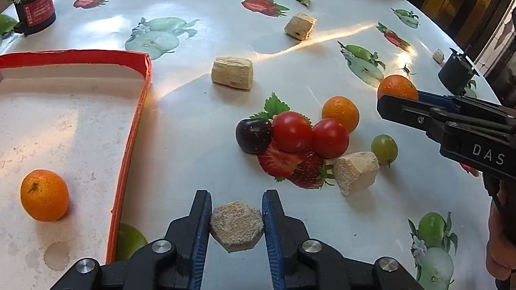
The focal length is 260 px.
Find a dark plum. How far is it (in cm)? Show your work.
Location: (254, 135)
Edges: (252, 118), (255, 154)
Span in the image = √((255 − 252)² + (154 − 118)²) = 36 px
Real span ≈ 2.7 cm
Depth = focal length × real span ÷ span in the image = 260 × 2.7 ÷ 36 = 19.5 cm
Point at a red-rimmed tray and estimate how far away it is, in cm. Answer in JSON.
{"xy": [132, 125], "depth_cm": 16.0}
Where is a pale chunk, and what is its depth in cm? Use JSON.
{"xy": [356, 172], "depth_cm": 17.2}
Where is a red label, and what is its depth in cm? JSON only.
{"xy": [34, 11], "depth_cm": 23.7}
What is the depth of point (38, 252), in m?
0.119
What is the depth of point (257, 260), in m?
0.149
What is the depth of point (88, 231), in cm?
13.8
